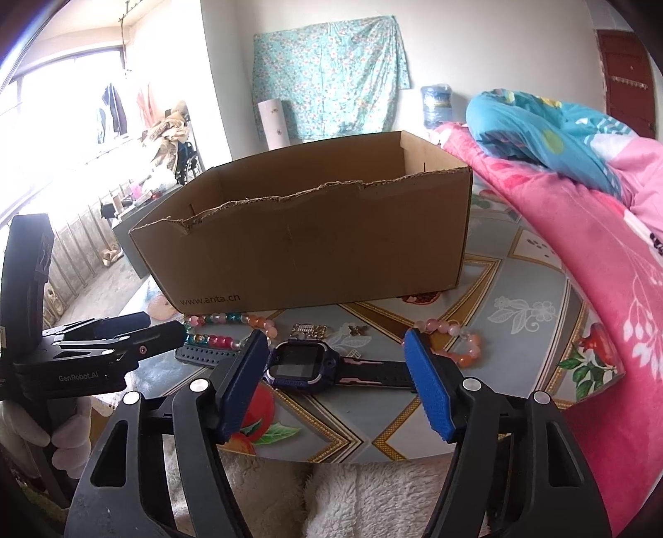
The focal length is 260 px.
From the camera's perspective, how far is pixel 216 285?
0.219 metres

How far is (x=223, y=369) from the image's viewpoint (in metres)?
0.080

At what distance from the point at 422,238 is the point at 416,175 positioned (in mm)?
50

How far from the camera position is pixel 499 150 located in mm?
425

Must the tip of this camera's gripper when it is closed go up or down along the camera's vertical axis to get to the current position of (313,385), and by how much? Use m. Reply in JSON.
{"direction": "down", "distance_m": 0.038}

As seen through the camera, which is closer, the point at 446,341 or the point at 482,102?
the point at 446,341

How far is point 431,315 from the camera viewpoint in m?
0.203

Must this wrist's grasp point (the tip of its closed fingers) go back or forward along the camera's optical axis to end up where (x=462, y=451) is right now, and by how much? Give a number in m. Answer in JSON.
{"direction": "back", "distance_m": 0.083}

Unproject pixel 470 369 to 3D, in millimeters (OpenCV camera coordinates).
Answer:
(94, 69, 153)

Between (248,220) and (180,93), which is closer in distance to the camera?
(248,220)

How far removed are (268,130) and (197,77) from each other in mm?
792

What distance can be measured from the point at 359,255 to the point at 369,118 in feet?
7.022

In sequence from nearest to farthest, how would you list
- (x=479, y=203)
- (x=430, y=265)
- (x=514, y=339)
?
(x=514, y=339)
(x=430, y=265)
(x=479, y=203)

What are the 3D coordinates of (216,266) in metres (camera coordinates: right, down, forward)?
(-0.106, -0.005, 0.204)

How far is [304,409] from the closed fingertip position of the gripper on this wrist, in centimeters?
6.8

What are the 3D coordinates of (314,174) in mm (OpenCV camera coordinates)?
(-36, -148, 365)

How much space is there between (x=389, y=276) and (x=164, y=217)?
0.247 metres

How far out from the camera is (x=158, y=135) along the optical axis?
1.553 metres

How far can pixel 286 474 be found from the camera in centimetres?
12.0

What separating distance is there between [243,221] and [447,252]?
6.35 inches

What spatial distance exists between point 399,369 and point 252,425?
4.37 inches

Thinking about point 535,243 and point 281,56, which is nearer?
point 535,243

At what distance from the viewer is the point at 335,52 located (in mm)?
1532

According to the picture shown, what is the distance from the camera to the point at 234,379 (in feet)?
0.251

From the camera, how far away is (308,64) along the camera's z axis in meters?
1.622

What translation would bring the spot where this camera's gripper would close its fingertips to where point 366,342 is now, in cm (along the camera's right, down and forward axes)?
(2.2, 1.9, 6.4)

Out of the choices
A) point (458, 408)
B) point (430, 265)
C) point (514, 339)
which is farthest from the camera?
point (430, 265)
